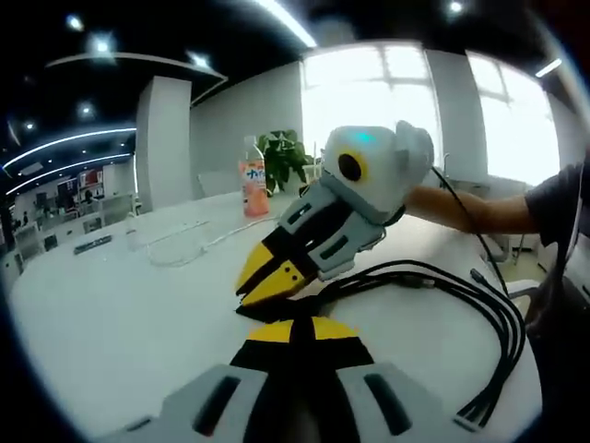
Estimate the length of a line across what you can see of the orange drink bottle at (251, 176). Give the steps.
Actual size: about 5.6 cm
Edges: (242, 178), (265, 175)
Size in pixels = sqrt((265 - 242)^2 + (178 - 175)^2) = 23 px
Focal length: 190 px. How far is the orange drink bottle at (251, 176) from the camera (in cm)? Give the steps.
Distance = focal length * actual size / size in pixels = 190 * 5.6 / 23 = 46.3 cm
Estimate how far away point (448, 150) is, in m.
1.674
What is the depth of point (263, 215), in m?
0.487
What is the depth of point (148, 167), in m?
1.878
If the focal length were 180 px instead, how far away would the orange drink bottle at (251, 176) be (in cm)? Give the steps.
Distance = focal length * actual size / size in pixels = 180 * 5.6 / 23 = 43.8 cm
